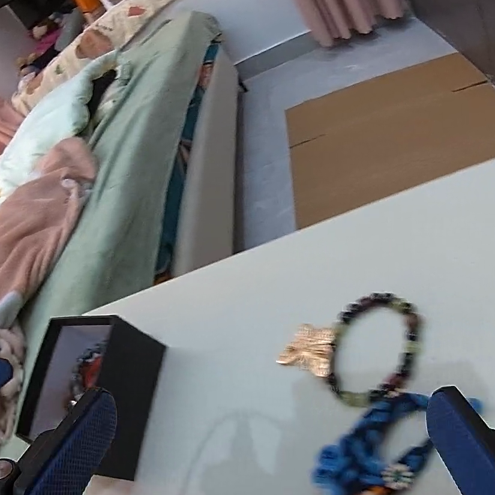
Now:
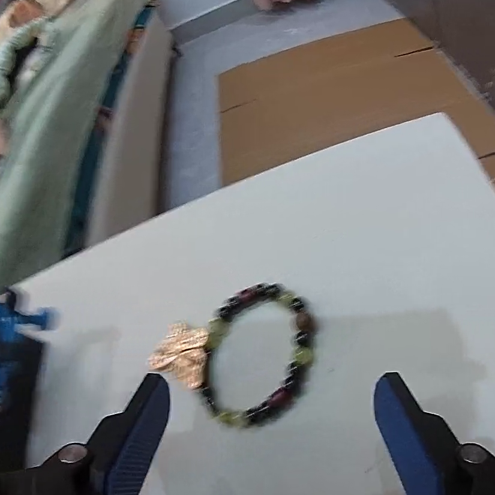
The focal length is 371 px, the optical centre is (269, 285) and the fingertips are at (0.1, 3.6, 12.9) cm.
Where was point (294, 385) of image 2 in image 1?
[407, 371]
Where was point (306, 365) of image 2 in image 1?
[415, 356]
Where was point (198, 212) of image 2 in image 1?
[311, 237]
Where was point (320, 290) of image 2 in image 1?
[424, 298]
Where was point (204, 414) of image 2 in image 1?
[330, 397]
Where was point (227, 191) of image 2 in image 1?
[334, 221]
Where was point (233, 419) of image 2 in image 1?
[356, 401]
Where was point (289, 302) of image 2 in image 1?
[400, 307]
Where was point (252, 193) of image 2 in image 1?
[356, 223]
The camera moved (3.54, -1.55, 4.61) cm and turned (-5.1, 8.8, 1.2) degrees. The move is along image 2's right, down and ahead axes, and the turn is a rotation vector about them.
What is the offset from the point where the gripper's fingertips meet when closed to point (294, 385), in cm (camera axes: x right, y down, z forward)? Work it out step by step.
Match in image 1: (407, 371)
Lens distortion: large, but it mostly cancels out here
Without the rotation = (407, 371) rotated by (5.1, -8.8, -1.2) degrees = (345, 332)
Parallax in y = 332 - 385 = -53 px
Pixels from centre = 332 - 285 = 47 px
Depth = (focal length * move down - pixels from centre * move ahead) / parallax = (371 * (-1.55) - 47 * 4.61) / (-53) = (-575.05 - 216.67) / (-53) = -791.72 / (-53) = 14.9 cm
Right of the camera = (x - centre x) * depth / focal length = (294 - 269) * 14.9 / 371 = 1.0 cm
Down from the camera = (y - centre y) * depth / focal length = (385 - 285) * 14.9 / 371 = 4.0 cm
Offset = (right, down, depth) - fingertips = (1.0, 4.0, 14.9) - (0.1, 3.6, 12.9) = (0.9, 0.4, 2.0) cm
Between the fingers? no
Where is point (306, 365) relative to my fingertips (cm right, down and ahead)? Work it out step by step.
Match in image 1: (415, 356)
Lens distortion: too large to triangulate
Depth ≈ 16.2 cm
Right of the camera = (x - centre x) * depth / focal length = (306 - 269) * 16.2 / 371 = 1.6 cm
Down from the camera = (y - centre y) * depth / focal length = (365 - 285) * 16.2 / 371 = 3.5 cm
Offset = (right, down, depth) - fingertips = (1.6, 3.5, 16.2) - (0.1, 3.6, 12.9) = (1.5, -0.1, 3.3) cm
Between the fingers? no
